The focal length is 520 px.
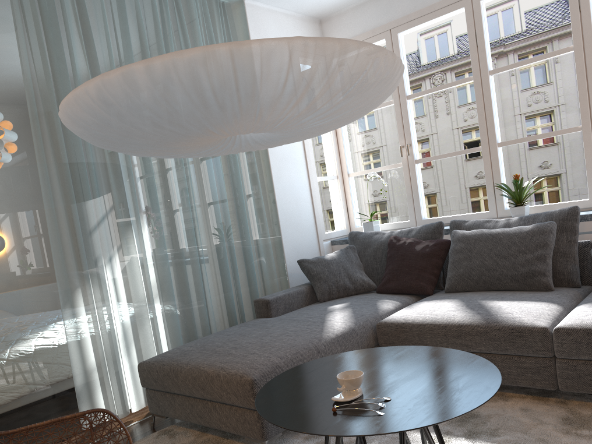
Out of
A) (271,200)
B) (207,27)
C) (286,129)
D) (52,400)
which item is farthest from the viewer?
(271,200)

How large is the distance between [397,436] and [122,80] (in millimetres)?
1875

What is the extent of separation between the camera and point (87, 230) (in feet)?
9.71

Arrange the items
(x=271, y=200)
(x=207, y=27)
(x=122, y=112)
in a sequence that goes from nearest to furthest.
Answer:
1. (x=122, y=112)
2. (x=207, y=27)
3. (x=271, y=200)

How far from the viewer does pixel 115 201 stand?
10.2 ft

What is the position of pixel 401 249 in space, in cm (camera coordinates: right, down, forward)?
(75, 19, 366)

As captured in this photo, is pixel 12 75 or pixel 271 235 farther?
pixel 271 235

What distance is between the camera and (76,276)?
2.87 meters

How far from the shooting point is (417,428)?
1.36 m

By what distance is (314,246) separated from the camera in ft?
14.6

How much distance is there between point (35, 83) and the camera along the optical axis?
9.35 ft

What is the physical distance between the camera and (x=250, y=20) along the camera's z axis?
164 inches

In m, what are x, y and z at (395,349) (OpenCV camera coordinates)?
(0.42, 0.53, 2.12)

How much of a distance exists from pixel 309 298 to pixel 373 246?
64 centimetres

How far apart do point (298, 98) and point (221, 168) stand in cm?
200

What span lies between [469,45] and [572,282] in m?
1.97

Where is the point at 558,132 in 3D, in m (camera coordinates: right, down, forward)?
(1.83, -0.62, 3.64)

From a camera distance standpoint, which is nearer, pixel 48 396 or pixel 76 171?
pixel 48 396

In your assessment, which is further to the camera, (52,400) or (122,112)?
(52,400)

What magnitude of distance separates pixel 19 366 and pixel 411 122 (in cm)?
2103

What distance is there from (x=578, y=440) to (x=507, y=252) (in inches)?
51.3

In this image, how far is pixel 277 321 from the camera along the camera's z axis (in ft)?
10.6

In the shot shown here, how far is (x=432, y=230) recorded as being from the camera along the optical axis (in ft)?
12.0
